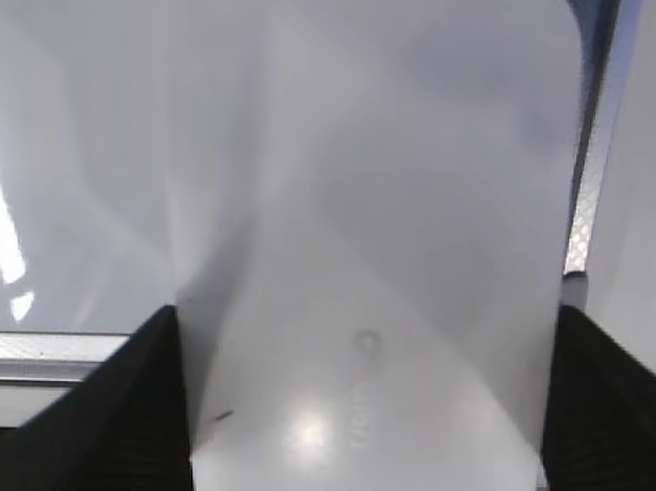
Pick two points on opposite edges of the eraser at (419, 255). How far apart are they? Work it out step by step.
Real span ≈ 5.8 cm
Edge pixels: (176, 255), (561, 255)
Span in the image = 561 - 176 = 385 px
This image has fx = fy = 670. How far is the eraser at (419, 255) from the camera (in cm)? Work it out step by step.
Distance from the camera = focal length × real span / span in the image = 670 × 5.8 / 385 = 10.1 cm
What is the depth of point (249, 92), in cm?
9.4
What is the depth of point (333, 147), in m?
0.10
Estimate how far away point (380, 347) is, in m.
0.11
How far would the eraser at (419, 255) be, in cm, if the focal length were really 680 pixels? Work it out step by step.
Distance from the camera = focal length × real span / span in the image = 680 × 5.8 / 385 = 10.2 cm
